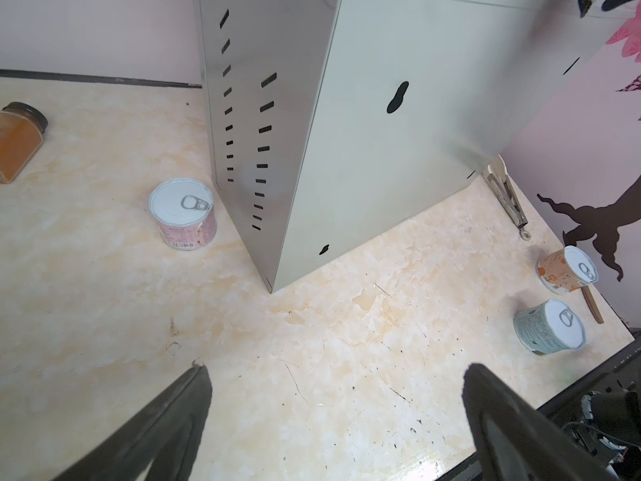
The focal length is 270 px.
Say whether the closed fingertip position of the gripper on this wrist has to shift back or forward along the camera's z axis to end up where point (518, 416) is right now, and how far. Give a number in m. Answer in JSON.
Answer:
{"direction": "back", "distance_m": 0.028}

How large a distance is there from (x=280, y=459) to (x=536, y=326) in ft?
1.399

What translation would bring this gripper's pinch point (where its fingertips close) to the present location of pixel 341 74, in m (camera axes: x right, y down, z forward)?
(0.007, -0.133, 0.050)

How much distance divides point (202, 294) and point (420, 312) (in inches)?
13.00

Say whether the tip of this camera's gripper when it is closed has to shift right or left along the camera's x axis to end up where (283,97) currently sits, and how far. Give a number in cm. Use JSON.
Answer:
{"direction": "left", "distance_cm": 2.9}

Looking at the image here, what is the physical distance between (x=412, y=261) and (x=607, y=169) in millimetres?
531

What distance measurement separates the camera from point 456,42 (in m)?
0.180

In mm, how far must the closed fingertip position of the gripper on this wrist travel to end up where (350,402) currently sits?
295

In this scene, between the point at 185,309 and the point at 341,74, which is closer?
the point at 341,74

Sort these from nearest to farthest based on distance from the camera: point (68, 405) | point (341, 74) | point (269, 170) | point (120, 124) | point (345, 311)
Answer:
1. point (341, 74)
2. point (269, 170)
3. point (68, 405)
4. point (345, 311)
5. point (120, 124)

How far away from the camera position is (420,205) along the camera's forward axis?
0.492 m

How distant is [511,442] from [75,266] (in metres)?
0.452

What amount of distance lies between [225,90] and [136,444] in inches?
10.80

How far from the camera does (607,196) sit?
1.907 ft

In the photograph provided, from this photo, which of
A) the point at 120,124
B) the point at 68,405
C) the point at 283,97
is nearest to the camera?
the point at 283,97

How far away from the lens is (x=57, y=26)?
0.460m

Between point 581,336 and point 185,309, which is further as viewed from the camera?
point 581,336

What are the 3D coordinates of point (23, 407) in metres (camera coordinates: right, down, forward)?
(-0.286, 0.151, 0.284)

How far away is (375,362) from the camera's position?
1.251ft

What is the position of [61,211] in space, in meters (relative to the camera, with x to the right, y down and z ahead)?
(-0.346, -0.038, 0.379)

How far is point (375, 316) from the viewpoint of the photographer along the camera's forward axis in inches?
16.32

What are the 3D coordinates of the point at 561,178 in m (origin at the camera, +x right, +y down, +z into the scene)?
(0.625, -0.150, 0.658)

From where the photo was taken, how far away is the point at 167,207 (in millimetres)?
353

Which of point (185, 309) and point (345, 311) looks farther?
point (345, 311)

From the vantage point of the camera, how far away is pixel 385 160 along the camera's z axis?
26.1 cm

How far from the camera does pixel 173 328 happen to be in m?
0.345

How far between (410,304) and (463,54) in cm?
33.7
